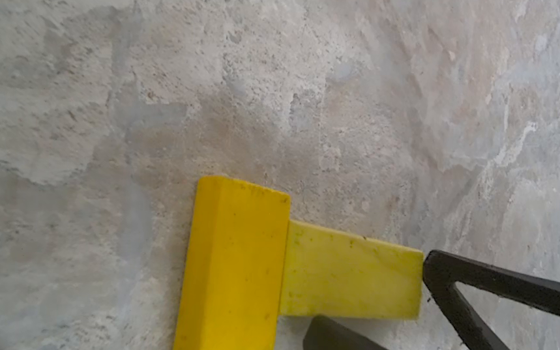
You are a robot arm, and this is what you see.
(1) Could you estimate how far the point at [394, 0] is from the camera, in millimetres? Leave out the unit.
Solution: 215
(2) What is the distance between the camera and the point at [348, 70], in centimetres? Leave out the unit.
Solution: 18.8
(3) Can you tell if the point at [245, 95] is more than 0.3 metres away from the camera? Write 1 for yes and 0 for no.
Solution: 0
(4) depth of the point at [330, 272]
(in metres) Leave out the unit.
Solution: 0.155
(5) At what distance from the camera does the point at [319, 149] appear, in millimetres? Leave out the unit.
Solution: 174
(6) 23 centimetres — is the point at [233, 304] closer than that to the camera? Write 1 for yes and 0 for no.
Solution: 1
